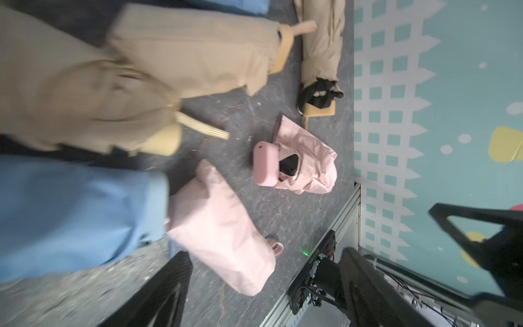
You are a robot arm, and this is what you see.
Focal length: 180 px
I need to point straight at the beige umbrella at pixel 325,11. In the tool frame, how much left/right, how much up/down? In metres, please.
right 0.089 metres, up 0.146 metres
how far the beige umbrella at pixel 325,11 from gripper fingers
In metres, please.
0.311 metres
